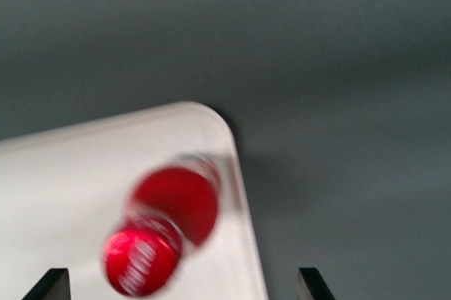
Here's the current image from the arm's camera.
how wide is the red cap seen at <142, 253>, more than 5.9cm? Reply YES or NO.
Answer:
NO.
Which of the bottle seen at <171, 210> and the red cap seen at <142, 253> is at the greater distance from the camera?
Answer:
bottle
